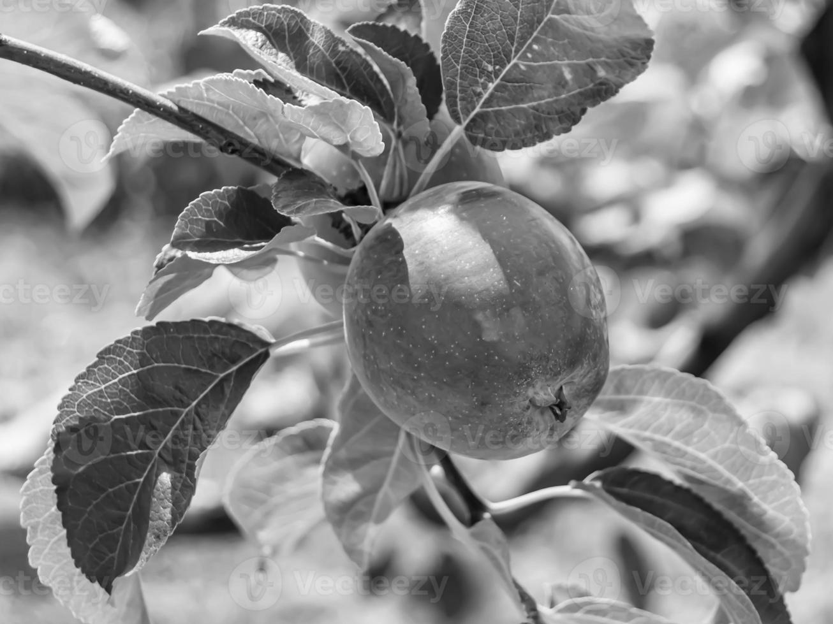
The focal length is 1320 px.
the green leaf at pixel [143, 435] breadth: 3.4 centimetres
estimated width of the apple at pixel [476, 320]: 6.3 centimetres
